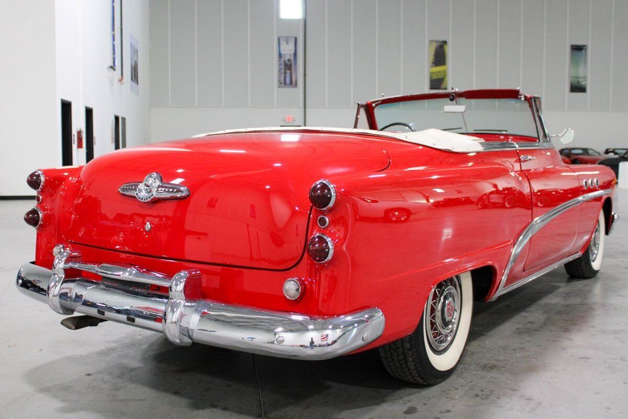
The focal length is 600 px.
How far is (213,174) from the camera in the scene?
7.26 feet

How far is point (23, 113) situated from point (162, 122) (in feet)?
32.0

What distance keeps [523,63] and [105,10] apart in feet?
46.0

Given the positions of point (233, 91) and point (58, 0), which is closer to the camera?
point (58, 0)

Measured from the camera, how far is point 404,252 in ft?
7.02

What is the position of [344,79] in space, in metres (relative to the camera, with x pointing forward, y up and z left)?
(20.52, 4.48, -1.04)

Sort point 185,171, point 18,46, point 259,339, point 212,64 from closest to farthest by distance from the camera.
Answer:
1. point 259,339
2. point 185,171
3. point 18,46
4. point 212,64

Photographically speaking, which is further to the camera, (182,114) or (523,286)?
(182,114)

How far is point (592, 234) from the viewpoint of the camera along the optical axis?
423cm

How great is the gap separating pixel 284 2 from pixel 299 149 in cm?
1910

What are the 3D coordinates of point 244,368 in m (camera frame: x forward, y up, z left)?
(2.72, -0.73, 0.32)

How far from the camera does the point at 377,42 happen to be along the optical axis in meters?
20.5

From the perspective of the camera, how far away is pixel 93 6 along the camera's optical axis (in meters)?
13.0

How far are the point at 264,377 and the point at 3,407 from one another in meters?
1.02

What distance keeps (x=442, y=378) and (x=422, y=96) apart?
217 cm

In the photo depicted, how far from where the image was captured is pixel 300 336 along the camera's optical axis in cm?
185

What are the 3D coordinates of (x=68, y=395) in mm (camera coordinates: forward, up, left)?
(2430, -757, 1003)

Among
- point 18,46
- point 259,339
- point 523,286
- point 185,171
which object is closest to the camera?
point 259,339

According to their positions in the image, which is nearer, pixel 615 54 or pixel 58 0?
pixel 58 0

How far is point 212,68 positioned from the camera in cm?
2036

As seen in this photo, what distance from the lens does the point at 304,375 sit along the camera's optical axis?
262cm

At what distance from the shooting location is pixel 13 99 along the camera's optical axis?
10.9 meters

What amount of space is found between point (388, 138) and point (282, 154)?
66 centimetres
